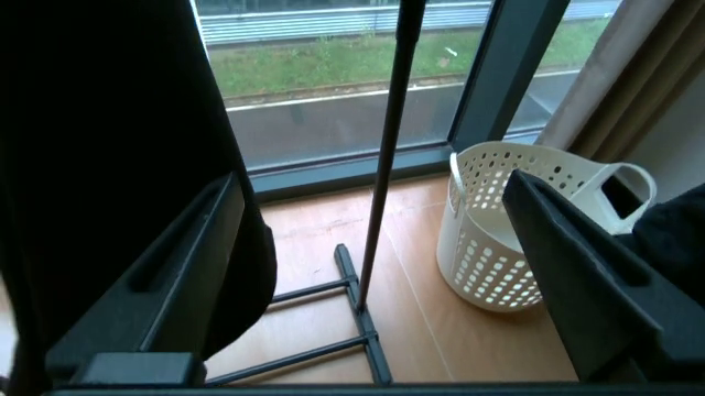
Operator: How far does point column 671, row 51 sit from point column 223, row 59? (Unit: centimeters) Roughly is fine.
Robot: Just about 132 centimeters.
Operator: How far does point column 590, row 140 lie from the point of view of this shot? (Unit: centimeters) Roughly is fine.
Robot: Maybe 130 centimeters.
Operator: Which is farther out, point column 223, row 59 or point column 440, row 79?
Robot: Point column 440, row 79, it's more distant.
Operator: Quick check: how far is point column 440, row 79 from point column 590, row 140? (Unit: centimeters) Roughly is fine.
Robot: About 59 centimeters.
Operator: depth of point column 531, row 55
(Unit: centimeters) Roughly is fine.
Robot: I'd estimate 117 centimeters.
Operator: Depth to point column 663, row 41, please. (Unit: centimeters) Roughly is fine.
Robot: Maybe 101 centimeters.
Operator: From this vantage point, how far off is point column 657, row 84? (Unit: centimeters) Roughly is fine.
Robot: That's 112 centimeters.
